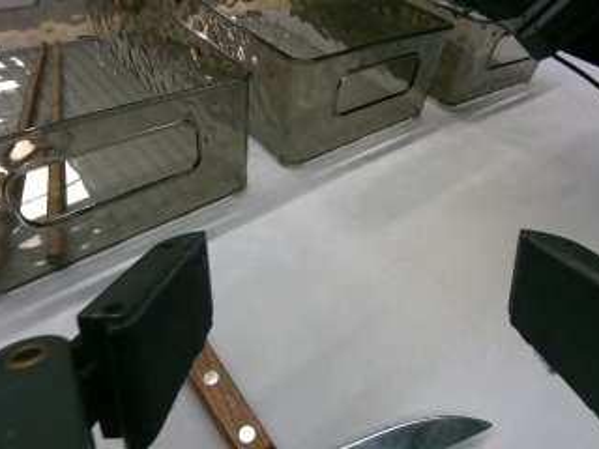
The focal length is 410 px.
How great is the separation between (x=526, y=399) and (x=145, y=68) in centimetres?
33.3

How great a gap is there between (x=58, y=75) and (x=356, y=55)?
23.9cm

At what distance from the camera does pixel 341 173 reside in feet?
0.931

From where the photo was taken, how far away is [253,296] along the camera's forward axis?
206mm

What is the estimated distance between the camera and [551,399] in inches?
7.01

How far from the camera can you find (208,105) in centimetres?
20.2

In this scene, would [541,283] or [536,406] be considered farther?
[536,406]

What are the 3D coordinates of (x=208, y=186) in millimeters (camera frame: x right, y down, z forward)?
(-51, -22, 236)

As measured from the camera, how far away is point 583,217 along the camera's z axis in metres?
0.272

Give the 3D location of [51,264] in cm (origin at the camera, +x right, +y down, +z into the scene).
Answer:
(-11.7, 1.9, 20.1)

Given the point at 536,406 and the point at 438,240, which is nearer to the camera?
the point at 536,406

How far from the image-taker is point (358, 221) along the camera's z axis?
9.89 inches

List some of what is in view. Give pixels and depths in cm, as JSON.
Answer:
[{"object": "knife", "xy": [420, 431], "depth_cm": 15.9}, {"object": "bins", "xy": [120, 159], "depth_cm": 26.6}]

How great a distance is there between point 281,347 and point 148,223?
0.325 feet

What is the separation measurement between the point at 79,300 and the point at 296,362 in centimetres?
10.6

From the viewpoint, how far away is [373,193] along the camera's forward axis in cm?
27.1

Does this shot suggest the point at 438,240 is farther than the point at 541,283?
Yes

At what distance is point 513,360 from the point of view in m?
0.191
